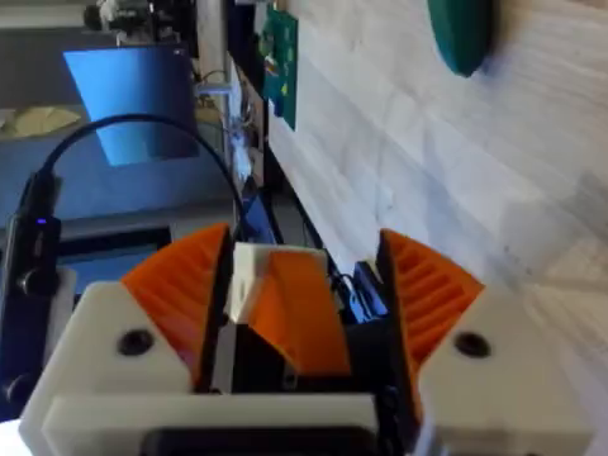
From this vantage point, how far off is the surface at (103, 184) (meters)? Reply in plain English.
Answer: The surface at (103, 184) sits 2.949 m from the camera.
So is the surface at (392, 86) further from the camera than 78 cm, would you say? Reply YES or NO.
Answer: NO.
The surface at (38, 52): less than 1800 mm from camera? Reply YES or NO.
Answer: NO.
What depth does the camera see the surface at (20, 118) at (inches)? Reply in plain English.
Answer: Seen from the camera, the surface at (20, 118) lies at a depth of 127.8 in.
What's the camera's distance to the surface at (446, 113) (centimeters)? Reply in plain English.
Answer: The camera is separated from the surface at (446, 113) by 33.3 cm.
